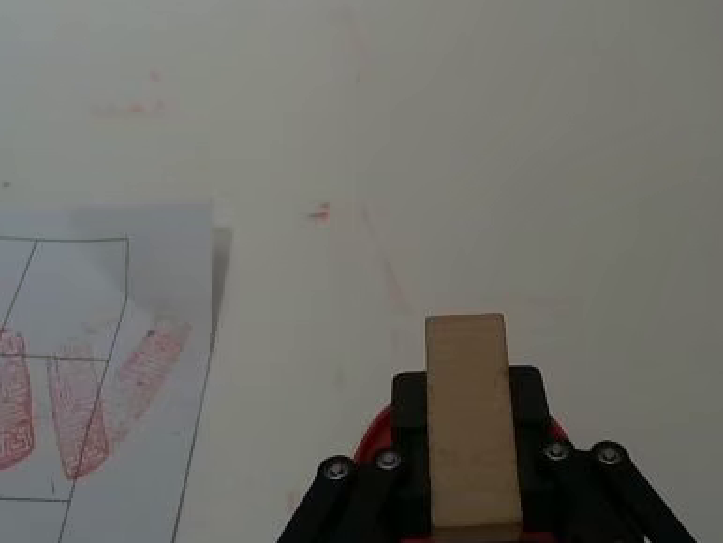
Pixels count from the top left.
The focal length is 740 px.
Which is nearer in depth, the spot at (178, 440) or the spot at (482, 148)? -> the spot at (178, 440)
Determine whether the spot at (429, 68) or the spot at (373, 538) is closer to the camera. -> the spot at (373, 538)
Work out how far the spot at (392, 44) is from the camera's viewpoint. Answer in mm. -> 283 millimeters
